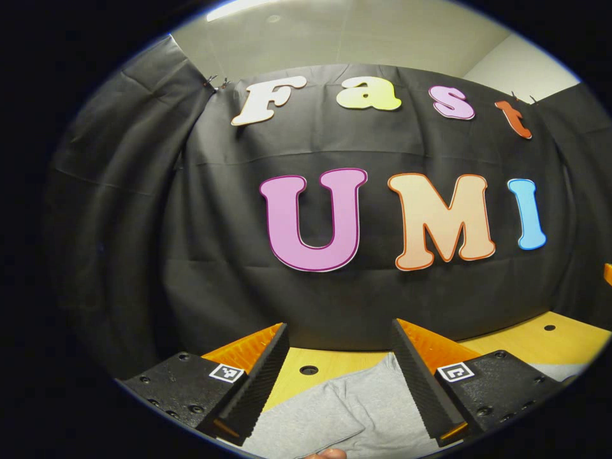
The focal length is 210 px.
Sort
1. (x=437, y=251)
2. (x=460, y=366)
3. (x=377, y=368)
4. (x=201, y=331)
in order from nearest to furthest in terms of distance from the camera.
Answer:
(x=460, y=366)
(x=377, y=368)
(x=437, y=251)
(x=201, y=331)

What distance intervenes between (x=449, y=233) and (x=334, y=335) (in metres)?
0.478

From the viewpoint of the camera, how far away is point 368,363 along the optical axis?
0.445 meters

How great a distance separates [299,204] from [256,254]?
0.683ft

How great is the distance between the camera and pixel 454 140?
1.594ft

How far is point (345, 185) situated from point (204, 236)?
477mm

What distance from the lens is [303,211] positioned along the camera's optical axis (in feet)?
1.888

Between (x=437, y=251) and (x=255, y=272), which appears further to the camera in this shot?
(x=255, y=272)

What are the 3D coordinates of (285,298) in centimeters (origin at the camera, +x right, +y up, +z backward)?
(-6.6, -22.6, -56.8)

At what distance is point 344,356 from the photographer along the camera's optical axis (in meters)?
0.501

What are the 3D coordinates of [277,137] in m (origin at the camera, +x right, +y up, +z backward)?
(-0.107, 0.348, -0.620)

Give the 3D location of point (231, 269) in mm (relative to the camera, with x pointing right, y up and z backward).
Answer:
(-235, -137, -597)

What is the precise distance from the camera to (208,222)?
2.027ft

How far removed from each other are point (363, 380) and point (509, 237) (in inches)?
25.14

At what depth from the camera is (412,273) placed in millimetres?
487

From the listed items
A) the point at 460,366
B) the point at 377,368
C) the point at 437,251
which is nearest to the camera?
the point at 460,366

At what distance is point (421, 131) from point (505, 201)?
38.9 cm

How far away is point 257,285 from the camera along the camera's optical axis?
582mm

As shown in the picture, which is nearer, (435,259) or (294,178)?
(435,259)

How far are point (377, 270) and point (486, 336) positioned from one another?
0.477 m

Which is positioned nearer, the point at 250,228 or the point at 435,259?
the point at 435,259

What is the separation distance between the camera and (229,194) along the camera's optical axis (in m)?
0.620

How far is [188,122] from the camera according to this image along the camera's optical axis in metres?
0.624
